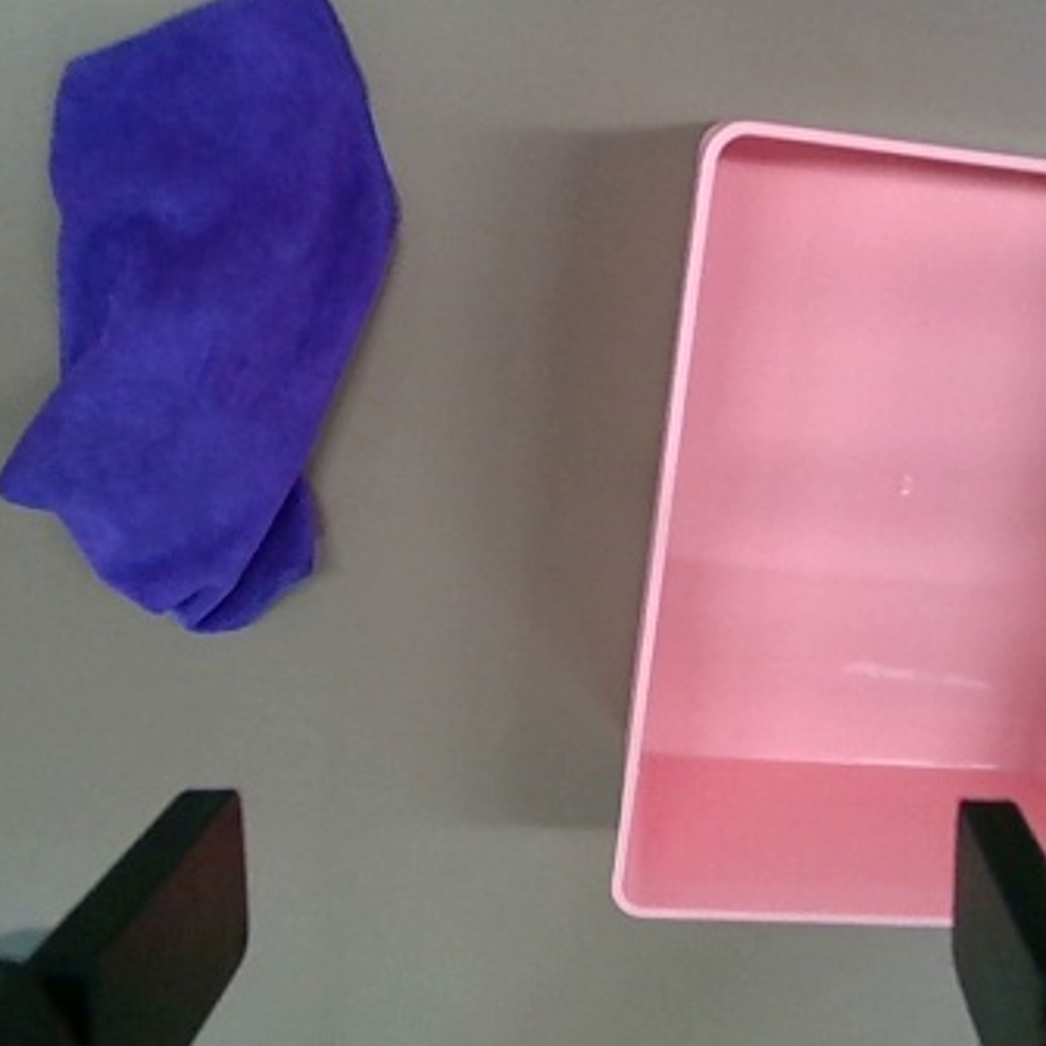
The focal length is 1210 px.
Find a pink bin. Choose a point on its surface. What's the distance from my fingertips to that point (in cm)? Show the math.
Where the fingertips would meet: at (612, 822), depth ≈ 16.4 cm
Pink bin: at (991, 394), depth ≈ 54.0 cm
Forward = object depth - fingertip depth = 54.0 - 16.4 = 37.6 cm
Right of the fingertips ≈ 14.5 cm
Down from the fingertips ≈ -5.4 cm
Straight-line distance = sqrt(forward^2 + right^2 + down^2) = sqrt(37.6^2 + 14.5^2 + (-5.4)^2) = 40.7 cm
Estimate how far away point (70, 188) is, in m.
0.479
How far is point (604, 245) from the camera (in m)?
0.507
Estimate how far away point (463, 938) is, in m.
0.609
